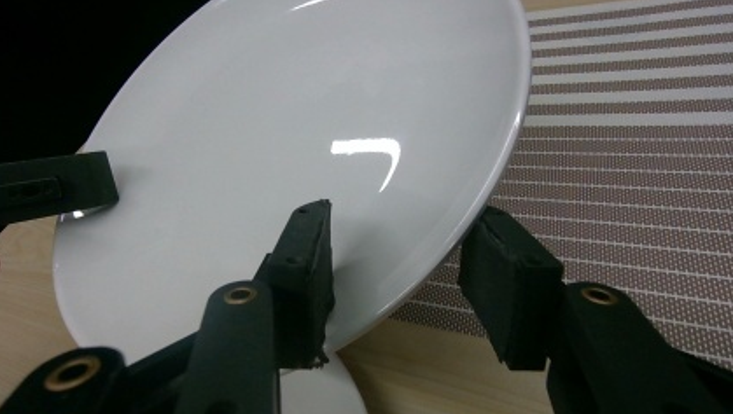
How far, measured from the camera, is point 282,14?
18.2cm

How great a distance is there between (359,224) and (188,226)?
0.084m

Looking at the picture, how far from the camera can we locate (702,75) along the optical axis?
246 mm

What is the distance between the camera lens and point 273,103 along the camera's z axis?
169mm

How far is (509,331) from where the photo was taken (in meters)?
0.073

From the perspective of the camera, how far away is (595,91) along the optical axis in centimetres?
26.5

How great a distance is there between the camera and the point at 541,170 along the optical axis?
0.240m

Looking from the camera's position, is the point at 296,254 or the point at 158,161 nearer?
the point at 296,254

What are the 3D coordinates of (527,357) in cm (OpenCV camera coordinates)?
(3.1, 2.9, 7.4)

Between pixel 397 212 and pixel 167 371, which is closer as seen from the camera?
pixel 167 371

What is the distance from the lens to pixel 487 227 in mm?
84

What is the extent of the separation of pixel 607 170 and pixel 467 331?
0.129 meters

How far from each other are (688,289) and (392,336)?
14.3 centimetres

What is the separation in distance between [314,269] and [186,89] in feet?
0.517

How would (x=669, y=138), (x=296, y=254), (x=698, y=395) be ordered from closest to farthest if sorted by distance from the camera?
(x=698, y=395) → (x=296, y=254) → (x=669, y=138)

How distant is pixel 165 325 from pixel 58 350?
0.798 feet

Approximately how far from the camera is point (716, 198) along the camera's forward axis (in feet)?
0.649

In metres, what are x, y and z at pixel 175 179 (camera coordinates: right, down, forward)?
(-0.086, -0.013, 0.170)

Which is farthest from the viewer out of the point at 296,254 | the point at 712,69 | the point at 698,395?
the point at 712,69

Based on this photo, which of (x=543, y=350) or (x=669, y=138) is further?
(x=669, y=138)

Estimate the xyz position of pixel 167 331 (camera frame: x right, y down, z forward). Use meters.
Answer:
(-0.058, 0.036, 0.109)

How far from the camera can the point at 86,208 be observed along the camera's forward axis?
0.161 meters

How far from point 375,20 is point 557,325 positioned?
0.133 meters
